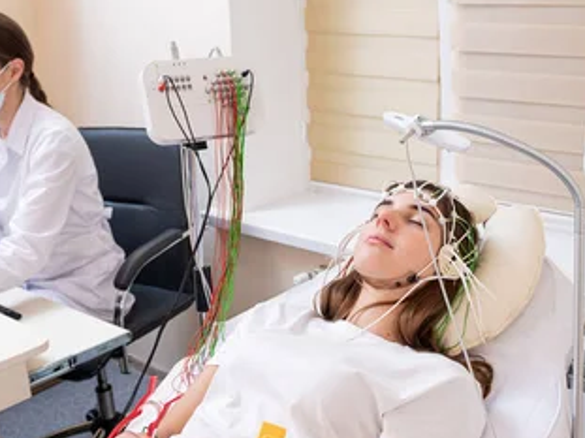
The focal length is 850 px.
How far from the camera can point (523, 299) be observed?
1520mm

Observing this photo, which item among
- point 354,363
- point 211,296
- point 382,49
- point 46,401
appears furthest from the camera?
point 46,401

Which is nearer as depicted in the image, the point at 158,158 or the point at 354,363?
the point at 354,363

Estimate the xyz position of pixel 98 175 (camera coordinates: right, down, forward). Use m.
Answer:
(-0.56, -0.12, 2.49)

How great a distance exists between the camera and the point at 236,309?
266 cm

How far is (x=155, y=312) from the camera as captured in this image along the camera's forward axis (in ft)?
7.32

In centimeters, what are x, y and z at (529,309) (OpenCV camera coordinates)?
(45, 17, 158)

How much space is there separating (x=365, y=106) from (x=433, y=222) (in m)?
1.08

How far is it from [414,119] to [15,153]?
139 cm

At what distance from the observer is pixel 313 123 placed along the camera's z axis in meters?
2.66

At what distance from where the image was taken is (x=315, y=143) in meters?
2.68

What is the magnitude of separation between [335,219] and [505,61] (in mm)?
642

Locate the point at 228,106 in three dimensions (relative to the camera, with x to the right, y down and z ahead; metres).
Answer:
(-0.13, -0.23, 1.79)

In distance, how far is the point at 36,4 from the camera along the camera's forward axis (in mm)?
2948

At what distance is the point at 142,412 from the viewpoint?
1.58m

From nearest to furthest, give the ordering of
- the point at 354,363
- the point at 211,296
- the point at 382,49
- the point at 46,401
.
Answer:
1. the point at 354,363
2. the point at 211,296
3. the point at 382,49
4. the point at 46,401

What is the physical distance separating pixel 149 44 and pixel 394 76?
0.75 m

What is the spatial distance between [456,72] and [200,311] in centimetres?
91

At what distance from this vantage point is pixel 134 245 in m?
2.46

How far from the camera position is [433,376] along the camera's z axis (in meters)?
1.30

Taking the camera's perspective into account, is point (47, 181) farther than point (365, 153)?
No

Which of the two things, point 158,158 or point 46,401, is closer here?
point 158,158

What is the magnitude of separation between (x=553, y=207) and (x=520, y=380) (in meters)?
0.83
